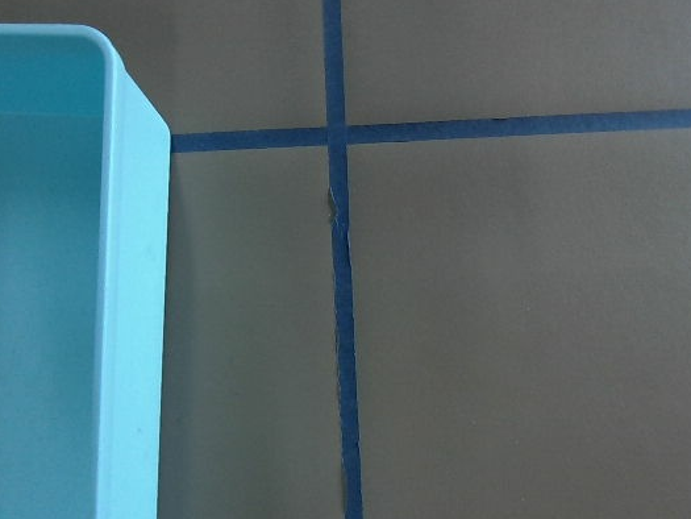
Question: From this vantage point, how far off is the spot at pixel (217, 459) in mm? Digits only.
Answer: 340

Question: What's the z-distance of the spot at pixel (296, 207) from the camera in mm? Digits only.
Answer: 343

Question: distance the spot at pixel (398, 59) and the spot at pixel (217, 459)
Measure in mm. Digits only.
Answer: 246

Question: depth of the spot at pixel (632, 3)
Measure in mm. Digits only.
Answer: 343

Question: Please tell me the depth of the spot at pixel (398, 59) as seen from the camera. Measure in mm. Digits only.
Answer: 343

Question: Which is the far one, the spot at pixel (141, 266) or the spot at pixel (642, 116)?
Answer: spot at pixel (642, 116)

